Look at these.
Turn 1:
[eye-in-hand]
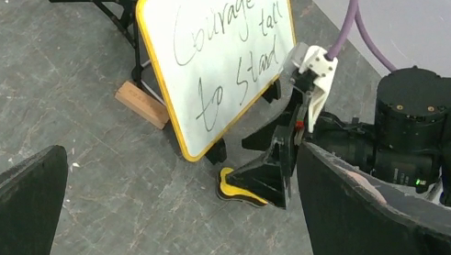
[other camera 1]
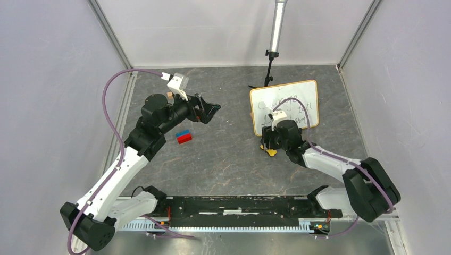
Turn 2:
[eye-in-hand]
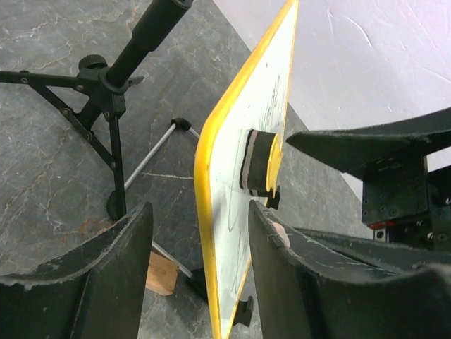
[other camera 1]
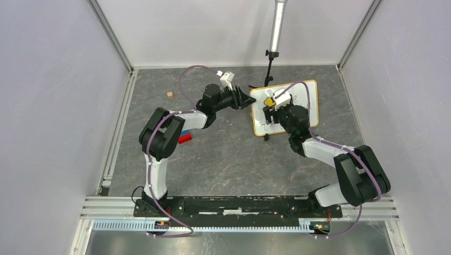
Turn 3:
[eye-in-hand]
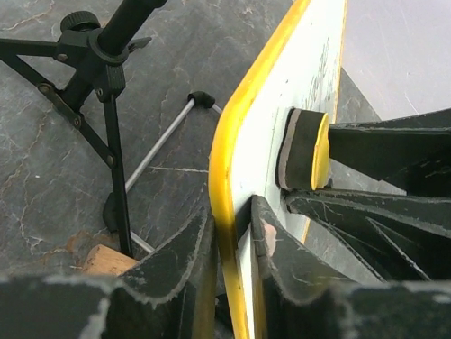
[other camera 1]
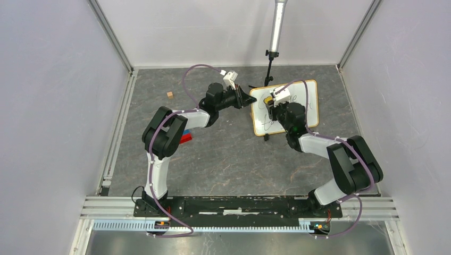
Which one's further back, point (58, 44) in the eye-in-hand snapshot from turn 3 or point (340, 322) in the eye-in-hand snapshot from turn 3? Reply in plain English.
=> Point (58, 44) in the eye-in-hand snapshot from turn 3 is the more distant one.
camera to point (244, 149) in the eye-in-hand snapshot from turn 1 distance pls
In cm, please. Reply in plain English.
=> That's 52.3cm.
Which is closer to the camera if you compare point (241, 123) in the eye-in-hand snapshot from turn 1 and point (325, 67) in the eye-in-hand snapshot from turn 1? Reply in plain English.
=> The closer one is point (325, 67) in the eye-in-hand snapshot from turn 1.
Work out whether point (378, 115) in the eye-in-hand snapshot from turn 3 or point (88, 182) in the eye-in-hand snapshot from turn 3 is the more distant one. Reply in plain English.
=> Point (378, 115) in the eye-in-hand snapshot from turn 3 lies farther out.
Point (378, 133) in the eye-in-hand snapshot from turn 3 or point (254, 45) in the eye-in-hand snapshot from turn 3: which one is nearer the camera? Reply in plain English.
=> Point (378, 133) in the eye-in-hand snapshot from turn 3 is nearer.
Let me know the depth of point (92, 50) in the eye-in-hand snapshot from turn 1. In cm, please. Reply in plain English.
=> The depth is 52.2cm.
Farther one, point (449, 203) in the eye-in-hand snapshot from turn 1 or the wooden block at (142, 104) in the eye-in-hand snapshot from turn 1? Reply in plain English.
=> I'd go with the wooden block at (142, 104) in the eye-in-hand snapshot from turn 1.
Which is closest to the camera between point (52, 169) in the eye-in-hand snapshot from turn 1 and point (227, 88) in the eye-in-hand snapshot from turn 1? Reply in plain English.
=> The nearer one is point (52, 169) in the eye-in-hand snapshot from turn 1.
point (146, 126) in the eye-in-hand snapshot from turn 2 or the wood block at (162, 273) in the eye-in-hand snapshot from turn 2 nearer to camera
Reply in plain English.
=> The wood block at (162, 273) in the eye-in-hand snapshot from turn 2, I think.
